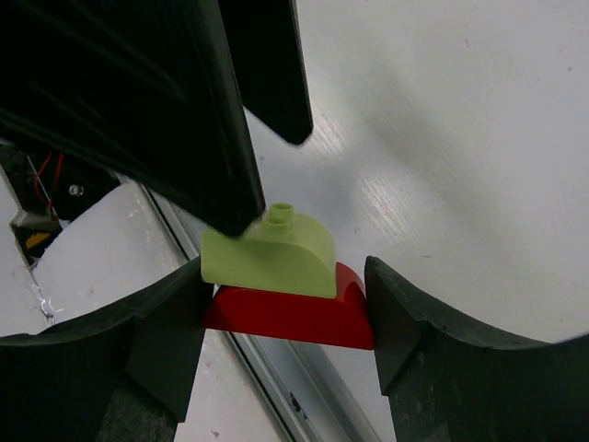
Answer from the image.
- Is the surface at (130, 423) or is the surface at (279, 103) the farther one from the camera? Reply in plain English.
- Looks like the surface at (279, 103).
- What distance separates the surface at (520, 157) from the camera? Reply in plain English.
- It's about 0.273 m away.
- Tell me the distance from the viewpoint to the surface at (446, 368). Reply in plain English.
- It's roughly 0.064 m from the lens.
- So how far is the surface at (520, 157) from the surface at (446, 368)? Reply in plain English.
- About 0.262 m apart.
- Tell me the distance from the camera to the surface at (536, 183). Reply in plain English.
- About 0.268 m from the camera.
